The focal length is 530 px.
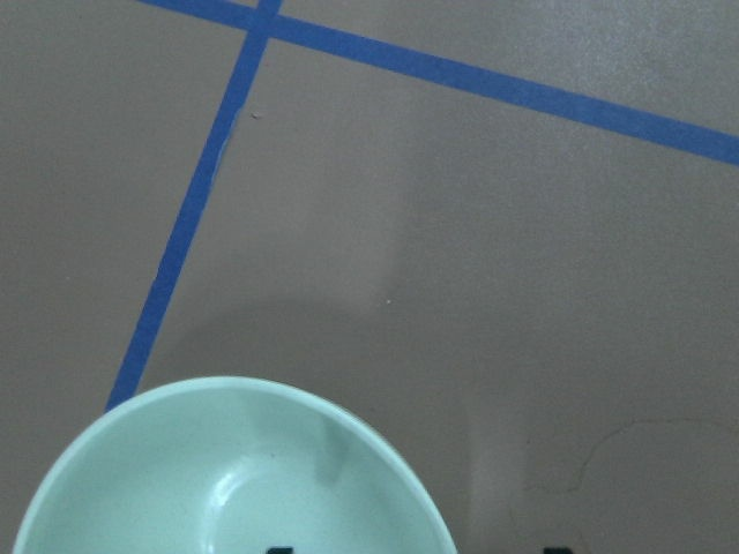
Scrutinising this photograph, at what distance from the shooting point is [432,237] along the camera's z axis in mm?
200

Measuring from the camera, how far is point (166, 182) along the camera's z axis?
0.720ft

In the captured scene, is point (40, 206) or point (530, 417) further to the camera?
point (40, 206)

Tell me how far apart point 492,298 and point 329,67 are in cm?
11.1

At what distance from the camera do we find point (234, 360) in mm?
209

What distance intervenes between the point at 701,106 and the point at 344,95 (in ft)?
0.43

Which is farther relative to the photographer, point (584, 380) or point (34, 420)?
point (34, 420)

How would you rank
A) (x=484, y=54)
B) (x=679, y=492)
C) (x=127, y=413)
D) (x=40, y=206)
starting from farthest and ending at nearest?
(x=40, y=206) → (x=484, y=54) → (x=679, y=492) → (x=127, y=413)

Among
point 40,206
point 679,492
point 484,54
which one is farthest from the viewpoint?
point 40,206

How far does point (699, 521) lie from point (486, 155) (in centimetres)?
14.6

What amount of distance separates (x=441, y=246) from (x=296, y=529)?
4.59 inches

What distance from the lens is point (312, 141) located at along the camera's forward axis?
0.21 metres

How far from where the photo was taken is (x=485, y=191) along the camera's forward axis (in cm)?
19.9

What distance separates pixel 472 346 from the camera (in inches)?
7.66

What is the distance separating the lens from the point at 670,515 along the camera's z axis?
18.0 cm

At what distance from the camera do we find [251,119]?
21.6 centimetres

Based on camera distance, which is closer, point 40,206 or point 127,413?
point 127,413

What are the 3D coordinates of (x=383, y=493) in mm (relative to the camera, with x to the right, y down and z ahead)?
(5, 74, 179)

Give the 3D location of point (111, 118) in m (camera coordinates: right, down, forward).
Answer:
(-0.110, -0.067, 0.226)

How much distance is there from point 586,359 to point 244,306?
0.13m

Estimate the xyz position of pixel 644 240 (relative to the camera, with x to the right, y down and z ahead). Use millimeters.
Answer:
(97, -12, 188)

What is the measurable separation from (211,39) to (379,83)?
0.244ft

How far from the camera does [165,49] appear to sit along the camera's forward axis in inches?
8.85
